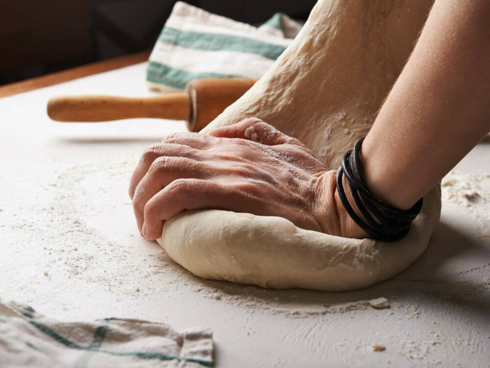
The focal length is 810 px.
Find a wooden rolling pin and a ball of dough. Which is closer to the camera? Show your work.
Wooden rolling pin: pixel (160, 107), depth ≈ 75.1 cm
Ball of dough: pixel (289, 249), depth ≈ 46.2 cm
Compare the depths: 46.2 < 75.1
Answer: ball of dough
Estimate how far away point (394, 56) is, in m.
0.58
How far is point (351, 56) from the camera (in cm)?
58.4
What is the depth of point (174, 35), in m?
0.94
